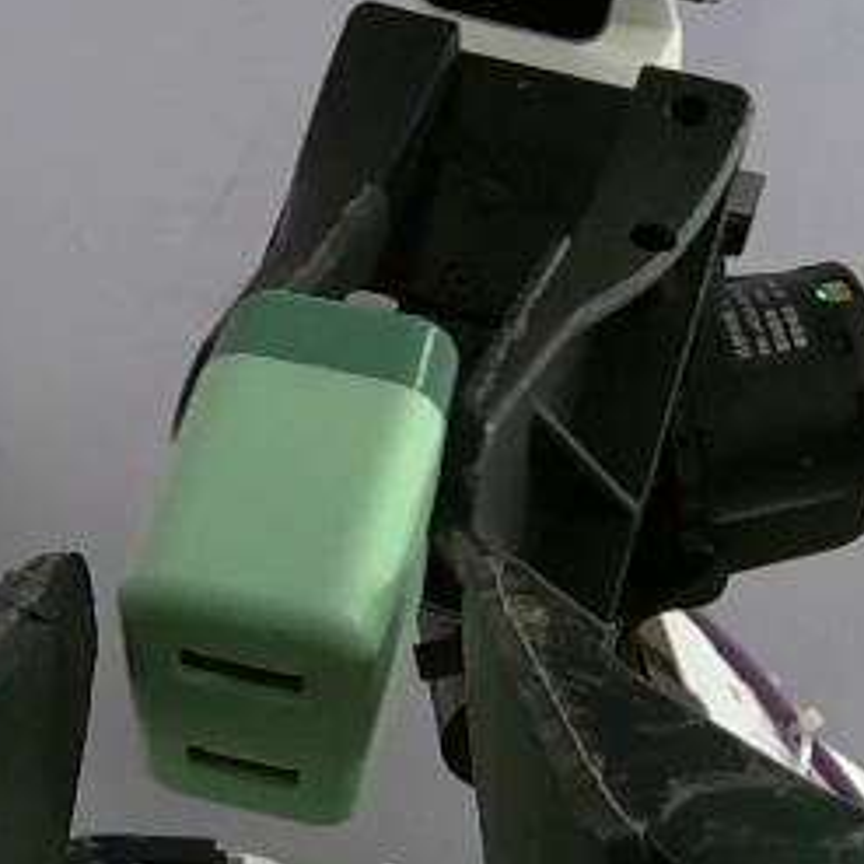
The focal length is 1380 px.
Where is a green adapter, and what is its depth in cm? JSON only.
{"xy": [267, 603], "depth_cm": 12.9}
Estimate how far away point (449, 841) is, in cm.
81.9
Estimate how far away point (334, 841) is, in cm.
81.7
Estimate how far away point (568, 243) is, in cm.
21.0
